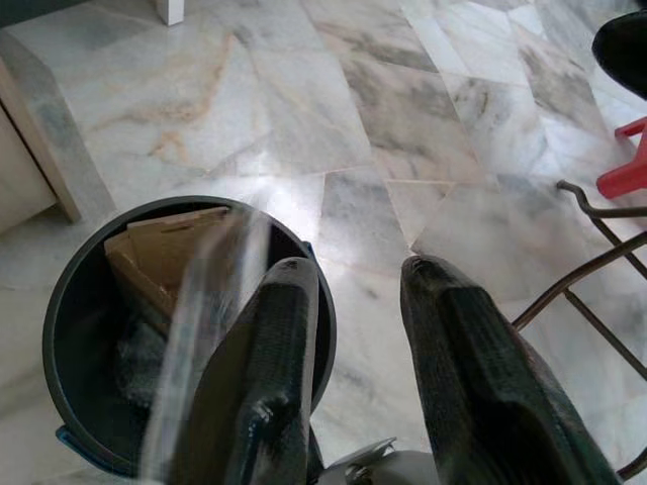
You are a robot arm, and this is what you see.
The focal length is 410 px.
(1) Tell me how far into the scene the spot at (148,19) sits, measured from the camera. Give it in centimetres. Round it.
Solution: 88 centimetres.
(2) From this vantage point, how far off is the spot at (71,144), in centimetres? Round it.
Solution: 75 centimetres.
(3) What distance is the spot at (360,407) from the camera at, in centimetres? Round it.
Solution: 75 centimetres.
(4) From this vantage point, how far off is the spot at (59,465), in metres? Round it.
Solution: 0.59 metres.
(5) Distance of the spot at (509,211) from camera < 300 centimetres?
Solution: Yes.
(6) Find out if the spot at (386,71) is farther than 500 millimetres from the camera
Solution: Yes.
